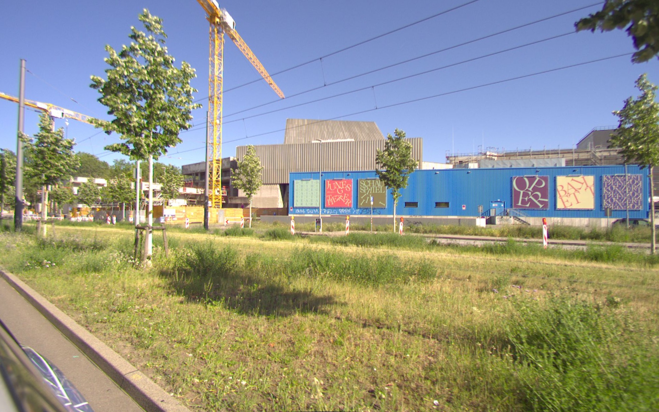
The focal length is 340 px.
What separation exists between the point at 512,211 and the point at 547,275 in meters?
44.4

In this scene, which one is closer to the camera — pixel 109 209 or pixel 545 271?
pixel 545 271

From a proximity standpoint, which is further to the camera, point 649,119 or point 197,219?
point 197,219

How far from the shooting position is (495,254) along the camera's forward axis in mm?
12656

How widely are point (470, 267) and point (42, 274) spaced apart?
1046 centimetres

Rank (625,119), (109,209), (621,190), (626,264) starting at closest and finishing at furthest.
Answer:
1. (626,264)
2. (625,119)
3. (621,190)
4. (109,209)

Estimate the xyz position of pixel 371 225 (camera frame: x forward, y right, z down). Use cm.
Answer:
(3385, 466, 202)

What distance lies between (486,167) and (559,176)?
9597 mm

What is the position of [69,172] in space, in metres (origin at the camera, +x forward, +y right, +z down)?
(16.08, -11.96, -1.48)

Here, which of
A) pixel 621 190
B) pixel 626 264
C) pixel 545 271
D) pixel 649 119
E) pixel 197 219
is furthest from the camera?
pixel 197 219

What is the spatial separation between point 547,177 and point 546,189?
1.53 metres

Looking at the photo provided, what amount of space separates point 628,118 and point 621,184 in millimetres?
42274

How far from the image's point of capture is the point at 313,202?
54922mm

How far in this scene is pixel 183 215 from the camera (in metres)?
54.7

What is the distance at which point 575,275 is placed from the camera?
26.2ft

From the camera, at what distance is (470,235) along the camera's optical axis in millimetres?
27454

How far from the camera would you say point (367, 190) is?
2075 inches

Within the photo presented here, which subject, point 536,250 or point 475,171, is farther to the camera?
point 475,171

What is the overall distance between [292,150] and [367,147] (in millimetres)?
16934

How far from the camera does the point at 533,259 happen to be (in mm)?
10735

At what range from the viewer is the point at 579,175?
45.4 meters

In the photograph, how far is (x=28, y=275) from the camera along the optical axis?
743cm

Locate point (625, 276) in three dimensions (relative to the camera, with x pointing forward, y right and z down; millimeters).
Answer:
(7615, 6692, 1550)
